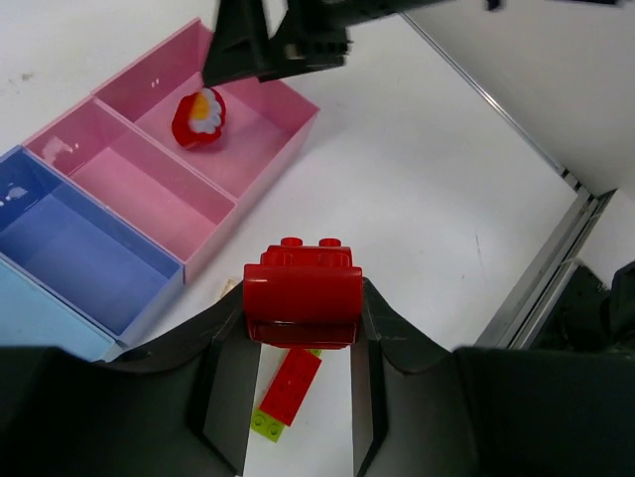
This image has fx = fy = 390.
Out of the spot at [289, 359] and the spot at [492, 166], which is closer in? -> Looks like the spot at [289, 359].
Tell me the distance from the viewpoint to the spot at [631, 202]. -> I'd estimate 63 centimetres.
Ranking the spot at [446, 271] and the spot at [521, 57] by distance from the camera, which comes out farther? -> The spot at [521, 57], it's more distant.
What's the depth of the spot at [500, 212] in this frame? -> Estimated at 55 centimetres.
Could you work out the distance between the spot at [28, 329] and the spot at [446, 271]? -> Looks like 44 centimetres.
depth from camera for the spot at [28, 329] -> Approximately 33 centimetres.
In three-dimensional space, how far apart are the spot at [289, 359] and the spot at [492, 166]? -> It's about 42 centimetres.
